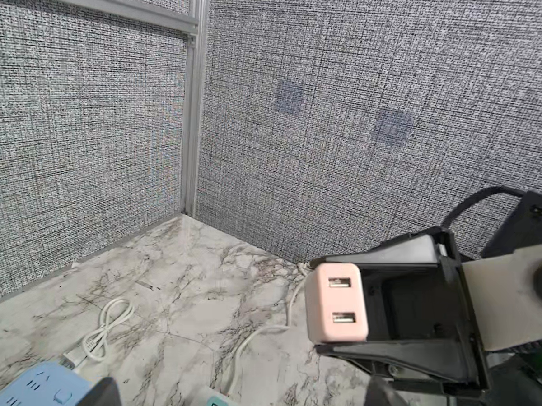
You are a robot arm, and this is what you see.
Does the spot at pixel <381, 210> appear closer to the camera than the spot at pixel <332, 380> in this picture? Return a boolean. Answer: False
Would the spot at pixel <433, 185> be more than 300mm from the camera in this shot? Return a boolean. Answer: True
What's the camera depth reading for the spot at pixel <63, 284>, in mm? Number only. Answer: 519
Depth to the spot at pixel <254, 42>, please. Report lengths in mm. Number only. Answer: 726
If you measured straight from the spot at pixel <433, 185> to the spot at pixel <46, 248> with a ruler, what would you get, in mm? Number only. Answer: 784
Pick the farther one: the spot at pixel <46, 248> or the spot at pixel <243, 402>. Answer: spot at pixel <46, 248>
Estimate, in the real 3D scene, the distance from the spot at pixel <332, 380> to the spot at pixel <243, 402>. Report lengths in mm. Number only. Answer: 151
